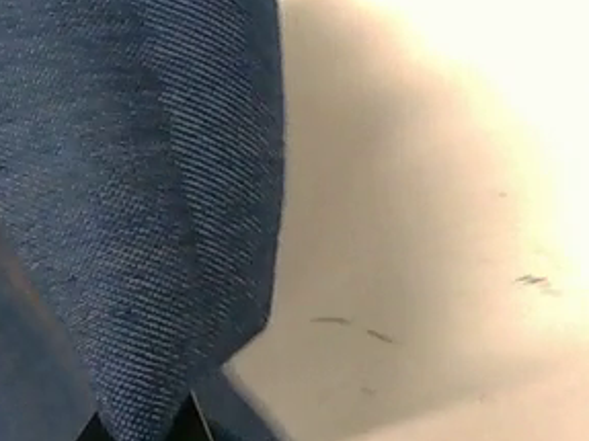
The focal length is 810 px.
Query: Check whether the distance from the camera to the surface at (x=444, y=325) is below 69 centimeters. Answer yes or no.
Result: Yes.
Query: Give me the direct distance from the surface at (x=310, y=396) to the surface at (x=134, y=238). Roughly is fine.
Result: 27 centimeters.
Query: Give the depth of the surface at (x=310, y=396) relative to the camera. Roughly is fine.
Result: 36 centimeters.
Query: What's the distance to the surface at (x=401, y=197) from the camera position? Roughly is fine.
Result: 35 centimeters.
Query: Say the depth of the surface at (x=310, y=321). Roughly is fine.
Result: 36 centimeters.
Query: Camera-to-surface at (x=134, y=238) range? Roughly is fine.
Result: 11 centimeters.
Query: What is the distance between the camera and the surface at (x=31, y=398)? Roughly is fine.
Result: 36 centimeters.
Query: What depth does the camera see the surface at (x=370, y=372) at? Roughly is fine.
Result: 36 centimeters.
